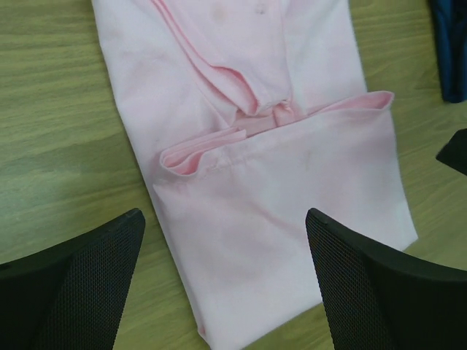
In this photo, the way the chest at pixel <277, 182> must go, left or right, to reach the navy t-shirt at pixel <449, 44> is right.
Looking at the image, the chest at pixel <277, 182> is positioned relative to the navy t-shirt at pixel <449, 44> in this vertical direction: down.
